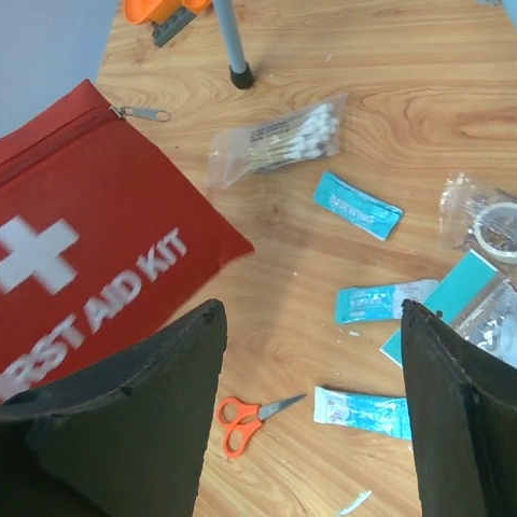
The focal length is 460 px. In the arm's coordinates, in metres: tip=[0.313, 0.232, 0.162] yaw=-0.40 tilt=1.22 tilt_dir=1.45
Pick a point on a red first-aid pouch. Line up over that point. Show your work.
Red first-aid pouch: pixel (46, 250)
Going straight down, the gripper lands at: (471, 338)
Offset right in the picture ≈ -0.133 m
Offset up in the picture ≈ 0.036 m
Picture right, in the arm's axes = (cos(yaw), sin(yaw)) = (cos(-0.40), sin(-0.40)) = (0.921, -0.389)
Picture up, in the arm's axes = (-sin(yaw), cos(yaw)) = (0.389, 0.921)
Move = offset right · picture right + offset up · picture up = -0.133 · (0.921, -0.389) + 0.036 · (0.389, 0.921) = (-0.108, 0.085) m
Target = tip + move = (0.313, 0.232) + (-0.108, 0.085) = (0.205, 0.317) m
Length of the move = √((-0.108)² + 0.085²) = 0.137 m
Lined up before the move (within 0.02 m)? 0.137 ≥ 0.02, so no
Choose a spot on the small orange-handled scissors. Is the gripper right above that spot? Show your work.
Small orange-handled scissors: pixel (252, 414)
Going straight down, the gripper lands at: (471, 338)
Offset right in the picture ≈ -0.173 m
Offset up in the picture ≈ -0.049 m
Picture right, in the arm's axes = (cos(yaw), sin(yaw)) = (cos(-0.40), sin(-0.40)) = (0.921, -0.389)
Picture up, in the arm's axes = (-sin(yaw), cos(yaw)) = (0.389, 0.921)
Move = offset right · picture right + offset up · picture up = -0.173 · (0.921, -0.389) + (-0.049) · (0.389, 0.921) = (-0.178, 0.022) m
Target = tip + move = (0.313, 0.232) + (-0.178, 0.022) = (0.135, 0.254) m
Length of the move = √((-0.178)² + 0.022²) = 0.179 m
Lined up (within 0.02 m)? 0.179 ≥ 0.02, so no
